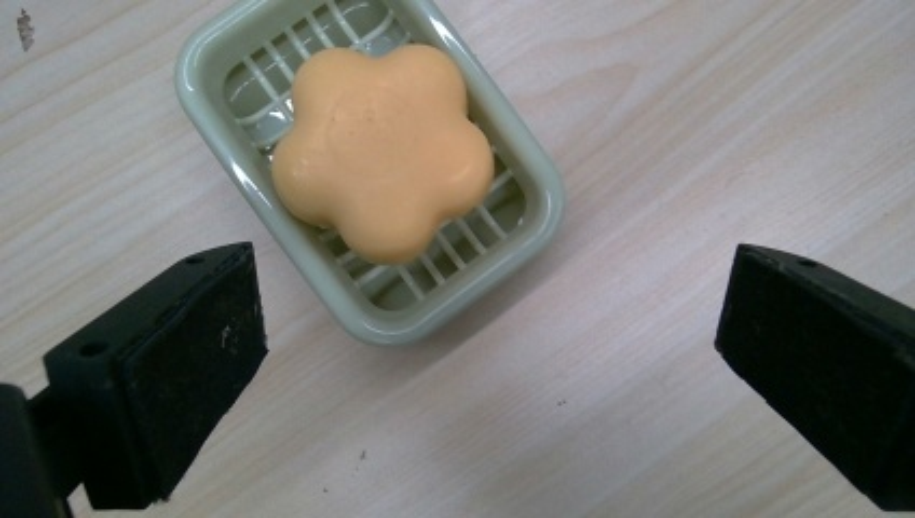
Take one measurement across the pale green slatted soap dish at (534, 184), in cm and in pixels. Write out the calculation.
Real span ≈ 8.6 cm
Edges: (263, 219), (478, 60)
Span in the image = sqrt((478 - 263)^2 + (219 - 60)^2) = 267 px
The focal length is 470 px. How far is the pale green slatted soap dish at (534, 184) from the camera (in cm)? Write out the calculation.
Distance = focal length * real span / span in the image = 470 * 8.6 / 267 = 15.1 cm
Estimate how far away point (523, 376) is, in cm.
18.0
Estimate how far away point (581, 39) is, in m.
0.18
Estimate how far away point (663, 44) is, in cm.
18.5
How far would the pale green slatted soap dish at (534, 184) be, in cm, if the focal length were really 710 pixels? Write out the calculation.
Distance = focal length * real span / span in the image = 710 * 8.6 / 267 = 22.9 cm
